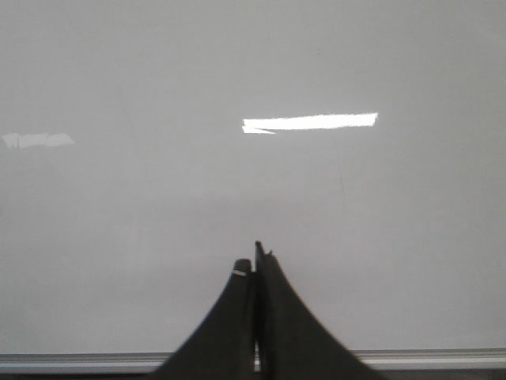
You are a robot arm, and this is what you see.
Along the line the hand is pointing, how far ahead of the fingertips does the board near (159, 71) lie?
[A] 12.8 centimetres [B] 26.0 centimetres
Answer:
[B] 26.0 centimetres
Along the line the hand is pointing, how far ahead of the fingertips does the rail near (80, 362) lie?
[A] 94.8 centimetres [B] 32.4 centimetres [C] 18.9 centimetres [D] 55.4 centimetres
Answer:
[C] 18.9 centimetres
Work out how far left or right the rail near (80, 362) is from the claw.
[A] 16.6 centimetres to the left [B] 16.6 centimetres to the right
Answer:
[A] 16.6 centimetres to the left
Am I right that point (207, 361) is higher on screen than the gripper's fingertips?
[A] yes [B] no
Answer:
[B] no
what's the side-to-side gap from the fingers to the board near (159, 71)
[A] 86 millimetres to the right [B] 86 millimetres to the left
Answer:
[B] 86 millimetres to the left
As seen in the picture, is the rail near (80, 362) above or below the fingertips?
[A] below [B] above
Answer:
[A] below
